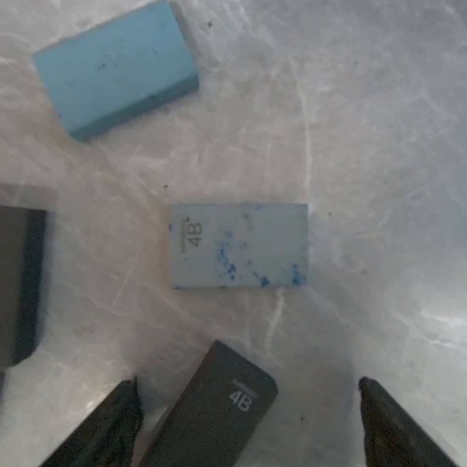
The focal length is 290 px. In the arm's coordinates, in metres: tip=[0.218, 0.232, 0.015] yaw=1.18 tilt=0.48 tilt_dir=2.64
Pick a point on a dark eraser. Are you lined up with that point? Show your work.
Dark eraser: at (207, 422)
Where the gripper would land: (251, 397)
Error right in the picture ≈ -0.014 m
Error up in the picture ≈ -0.006 m
Picture right, in the arm's axes = (cos(yaw), sin(yaw)) = (cos(1.18), sin(1.18)) = (0.381, 0.925)
Picture up, in the arm's axes = (-sin(yaw), cos(yaw)) = (-0.925, 0.381)
Move = error right × picture right + error up × picture up = -0.014 × (0.381, 0.925) + (-0.006) × (-0.925, 0.381) = (0.000, -0.015) m
New position = tip + move = (0.218, 0.232) + (0.000, -0.015) = (0.218, 0.217) m
Distance to move = √(0.000² + (-0.015)²) = 0.015 m
Lined up (within 0.02 m)? 0.015 < 0.02, so yes
